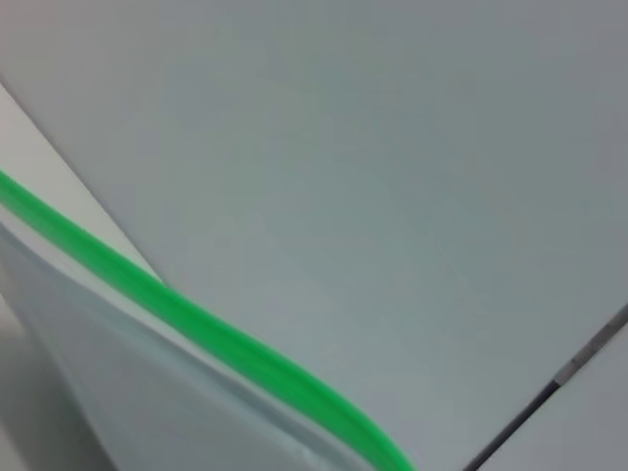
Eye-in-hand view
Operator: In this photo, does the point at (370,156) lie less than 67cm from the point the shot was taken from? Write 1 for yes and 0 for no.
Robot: 1
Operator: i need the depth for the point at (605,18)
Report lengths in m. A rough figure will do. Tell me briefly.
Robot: In this image, the depth of the point at (605,18) is roughly 0.42m.
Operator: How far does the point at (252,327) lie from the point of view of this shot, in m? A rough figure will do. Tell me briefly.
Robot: Looking through the camera, the point at (252,327) is about 0.52m away.
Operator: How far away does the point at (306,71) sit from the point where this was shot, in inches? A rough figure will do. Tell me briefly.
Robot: Seen from the camera, the point at (306,71) lies at a depth of 19in.
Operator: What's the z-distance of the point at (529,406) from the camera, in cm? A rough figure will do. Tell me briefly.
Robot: Relative to the camera, the point at (529,406) sits at a depth of 44cm.
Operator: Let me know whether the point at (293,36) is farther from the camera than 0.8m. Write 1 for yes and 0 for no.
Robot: 0
